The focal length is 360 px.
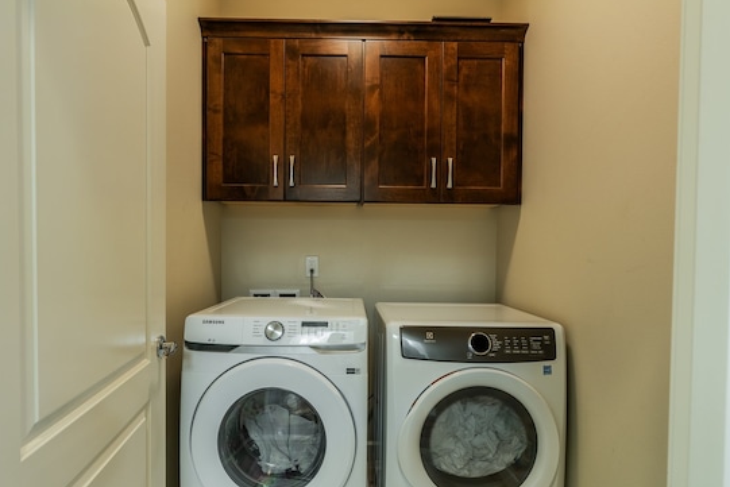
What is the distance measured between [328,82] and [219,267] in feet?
3.72

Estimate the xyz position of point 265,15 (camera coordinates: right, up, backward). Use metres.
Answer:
(-0.57, 1.28, -2.04)

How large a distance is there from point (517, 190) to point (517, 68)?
0.58 m

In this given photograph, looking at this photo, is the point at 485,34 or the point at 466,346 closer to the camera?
the point at 466,346

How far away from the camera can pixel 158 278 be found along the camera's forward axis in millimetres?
1024

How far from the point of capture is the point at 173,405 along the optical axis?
4.51ft

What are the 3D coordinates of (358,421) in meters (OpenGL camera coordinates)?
(-0.03, -0.64, -1.25)

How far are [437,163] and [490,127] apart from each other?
308 millimetres

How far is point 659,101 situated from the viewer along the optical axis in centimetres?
107

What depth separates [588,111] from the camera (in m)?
1.37

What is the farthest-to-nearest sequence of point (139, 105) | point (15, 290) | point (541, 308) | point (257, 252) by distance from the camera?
point (257, 252), point (541, 308), point (139, 105), point (15, 290)

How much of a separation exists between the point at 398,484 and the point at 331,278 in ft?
3.56

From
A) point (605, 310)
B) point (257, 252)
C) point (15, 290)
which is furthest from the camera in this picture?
point (257, 252)

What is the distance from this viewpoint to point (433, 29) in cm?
176

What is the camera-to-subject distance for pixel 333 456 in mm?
1223

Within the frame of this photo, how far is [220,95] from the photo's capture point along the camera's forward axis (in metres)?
1.68

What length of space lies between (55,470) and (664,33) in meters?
1.73

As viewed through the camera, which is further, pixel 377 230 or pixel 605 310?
pixel 377 230

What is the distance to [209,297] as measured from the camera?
180cm

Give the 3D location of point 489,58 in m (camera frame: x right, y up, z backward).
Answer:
(0.59, 0.88, -1.80)

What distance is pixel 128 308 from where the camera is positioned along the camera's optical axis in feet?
2.78

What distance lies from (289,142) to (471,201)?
3.06 ft

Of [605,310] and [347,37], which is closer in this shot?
[605,310]
